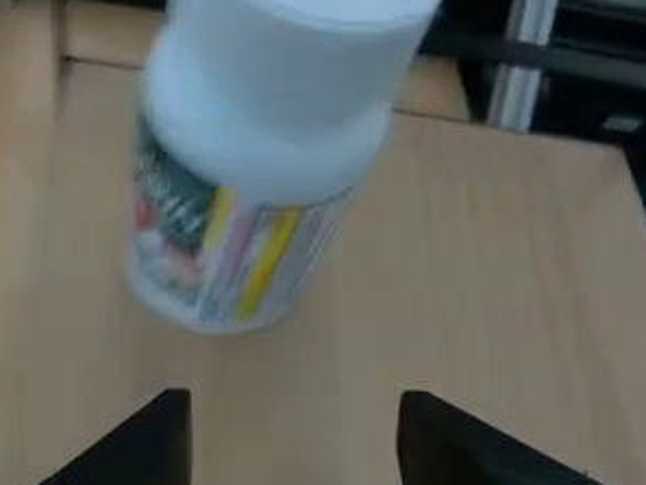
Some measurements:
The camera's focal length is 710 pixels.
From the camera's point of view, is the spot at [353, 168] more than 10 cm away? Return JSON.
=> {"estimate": true}
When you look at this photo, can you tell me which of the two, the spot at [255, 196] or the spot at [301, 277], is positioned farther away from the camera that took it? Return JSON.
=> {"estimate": "spot at [301, 277]"}
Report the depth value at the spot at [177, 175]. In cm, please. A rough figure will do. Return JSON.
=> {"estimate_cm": 14}
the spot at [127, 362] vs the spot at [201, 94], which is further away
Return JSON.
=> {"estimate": "spot at [127, 362]"}
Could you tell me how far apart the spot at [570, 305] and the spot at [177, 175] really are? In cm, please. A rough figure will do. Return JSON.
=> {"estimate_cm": 14}
